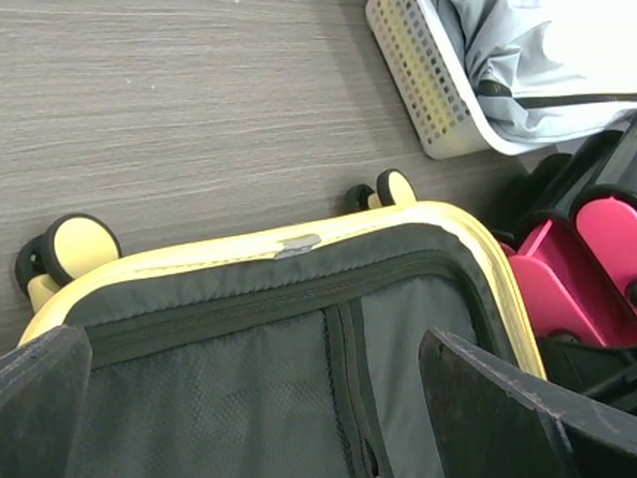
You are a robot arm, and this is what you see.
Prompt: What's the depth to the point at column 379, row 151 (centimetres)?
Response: 61.1 cm

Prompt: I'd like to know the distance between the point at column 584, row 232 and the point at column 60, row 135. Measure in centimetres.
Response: 44.1 cm

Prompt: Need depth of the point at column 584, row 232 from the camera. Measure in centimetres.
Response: 51.8 cm

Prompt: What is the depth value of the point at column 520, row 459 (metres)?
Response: 0.096 m

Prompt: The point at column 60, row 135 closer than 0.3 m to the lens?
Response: No

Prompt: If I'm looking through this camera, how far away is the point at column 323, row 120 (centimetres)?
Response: 58.1 cm

